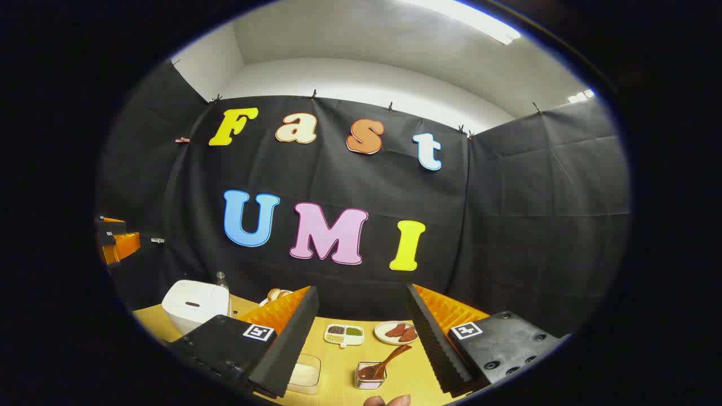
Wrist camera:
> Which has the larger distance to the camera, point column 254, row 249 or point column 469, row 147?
Point column 469, row 147 sits farther back.
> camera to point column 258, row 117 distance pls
About 856 millimetres.
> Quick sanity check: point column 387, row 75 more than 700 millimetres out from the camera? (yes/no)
yes
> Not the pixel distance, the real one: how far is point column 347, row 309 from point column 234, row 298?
619 millimetres or so.
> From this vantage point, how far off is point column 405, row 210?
953 millimetres.
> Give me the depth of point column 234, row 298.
Approximately 654 millimetres.
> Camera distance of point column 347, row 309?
826 millimetres from the camera.
